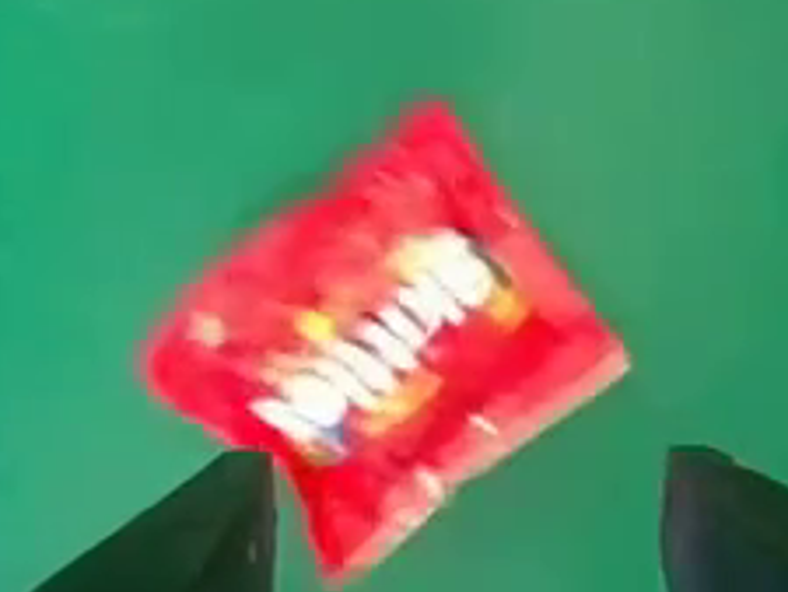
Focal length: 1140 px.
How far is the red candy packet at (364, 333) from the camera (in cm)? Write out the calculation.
Actual size ≈ 6.9 cm
Opposite edges: (276, 218), (473, 474)
Apparent size = sqrt((473 - 276)^2 + (474 - 218)^2) = 323 px
Depth = focal length * actual size / apparent size = 1140 * 6.9 / 323 = 24.4 cm
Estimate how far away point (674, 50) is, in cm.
23.9
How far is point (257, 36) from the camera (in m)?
0.229
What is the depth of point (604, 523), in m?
0.270
